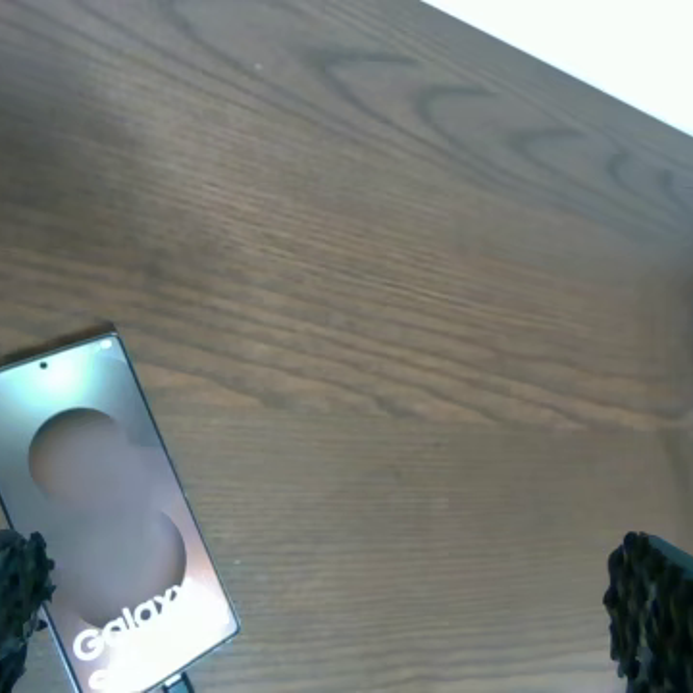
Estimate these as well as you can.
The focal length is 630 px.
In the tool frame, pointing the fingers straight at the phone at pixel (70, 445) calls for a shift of 12 centimeters to the left and 10 centimeters down.
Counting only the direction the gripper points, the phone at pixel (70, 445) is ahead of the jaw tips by 17 centimeters.
